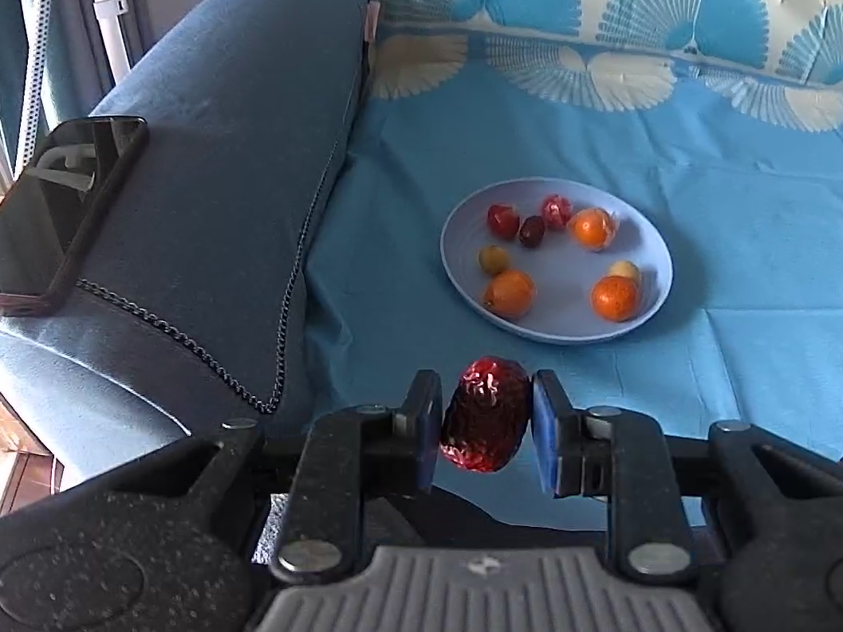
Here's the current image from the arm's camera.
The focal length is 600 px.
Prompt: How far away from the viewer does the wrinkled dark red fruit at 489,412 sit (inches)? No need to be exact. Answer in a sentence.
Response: The depth of the wrinkled dark red fruit at 489,412 is 5 in.

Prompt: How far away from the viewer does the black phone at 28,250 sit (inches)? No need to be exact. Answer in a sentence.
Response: The depth of the black phone at 28,250 is 10 in.

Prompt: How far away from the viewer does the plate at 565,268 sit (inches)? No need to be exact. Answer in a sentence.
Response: The depth of the plate at 565,268 is 20 in.

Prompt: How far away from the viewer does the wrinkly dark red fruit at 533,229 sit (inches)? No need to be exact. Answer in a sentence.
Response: The depth of the wrinkly dark red fruit at 533,229 is 21 in.

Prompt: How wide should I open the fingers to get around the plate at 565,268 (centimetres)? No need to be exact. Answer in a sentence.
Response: Width-wise, the plate at 565,268 comes in at 20 cm.

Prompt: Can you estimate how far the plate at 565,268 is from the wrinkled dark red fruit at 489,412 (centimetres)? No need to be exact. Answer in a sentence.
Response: The distance separating the wrinkled dark red fruit at 489,412 and the plate at 565,268 is roughly 39 cm.

